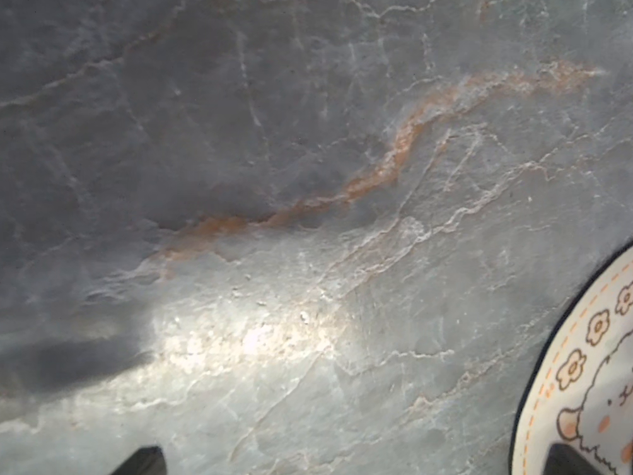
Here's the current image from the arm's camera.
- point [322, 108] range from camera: 12.0 cm
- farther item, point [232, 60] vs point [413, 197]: Point [413, 197]
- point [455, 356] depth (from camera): 16.9 cm
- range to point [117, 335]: 11.5 cm
